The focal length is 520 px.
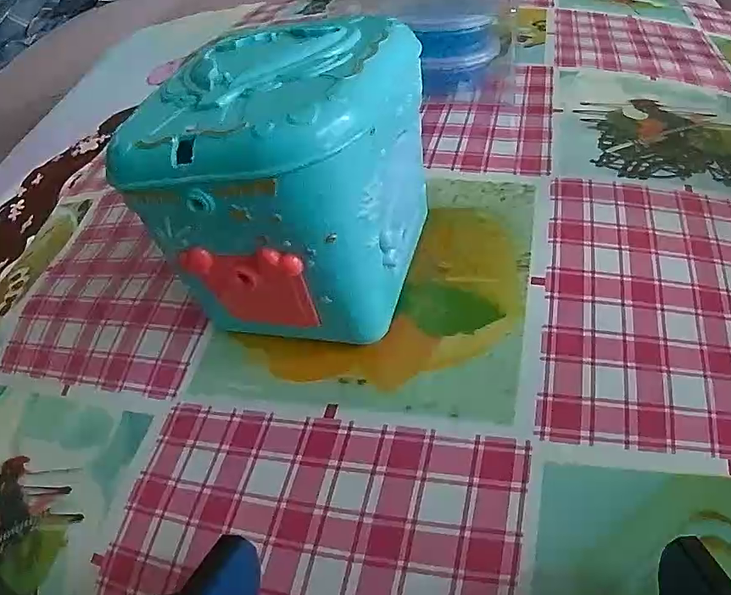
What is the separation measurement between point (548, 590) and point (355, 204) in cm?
10.6

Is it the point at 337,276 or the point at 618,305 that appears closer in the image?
the point at 337,276

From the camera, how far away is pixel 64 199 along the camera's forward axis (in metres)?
0.298

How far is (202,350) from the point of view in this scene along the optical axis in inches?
7.39

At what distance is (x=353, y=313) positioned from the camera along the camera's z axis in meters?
0.154

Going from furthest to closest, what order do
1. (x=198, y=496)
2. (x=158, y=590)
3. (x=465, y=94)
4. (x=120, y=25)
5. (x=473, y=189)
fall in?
(x=120, y=25) > (x=465, y=94) > (x=473, y=189) > (x=198, y=496) > (x=158, y=590)

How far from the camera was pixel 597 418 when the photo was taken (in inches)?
5.37

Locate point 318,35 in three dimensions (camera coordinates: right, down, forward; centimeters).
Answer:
(-1.6, -7.6, 13.8)

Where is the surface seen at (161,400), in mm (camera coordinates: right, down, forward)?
(-75, 34, 177)

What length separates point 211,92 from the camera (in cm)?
12.6

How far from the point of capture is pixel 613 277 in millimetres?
170

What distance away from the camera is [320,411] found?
0.159 meters

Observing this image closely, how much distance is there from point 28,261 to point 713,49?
47.7 cm

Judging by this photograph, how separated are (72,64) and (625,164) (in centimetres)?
85.1

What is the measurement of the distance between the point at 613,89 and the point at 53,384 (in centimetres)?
31.9

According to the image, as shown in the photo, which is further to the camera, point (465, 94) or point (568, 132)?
point (465, 94)

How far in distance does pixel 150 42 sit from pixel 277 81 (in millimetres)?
486

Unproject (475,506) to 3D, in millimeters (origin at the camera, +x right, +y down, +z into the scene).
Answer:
(28, 54, 126)

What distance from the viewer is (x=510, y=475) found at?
130 millimetres

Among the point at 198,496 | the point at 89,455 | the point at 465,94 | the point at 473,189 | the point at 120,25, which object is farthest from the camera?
the point at 120,25

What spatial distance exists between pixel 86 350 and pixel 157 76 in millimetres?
298

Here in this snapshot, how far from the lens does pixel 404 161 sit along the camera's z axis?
0.511ft
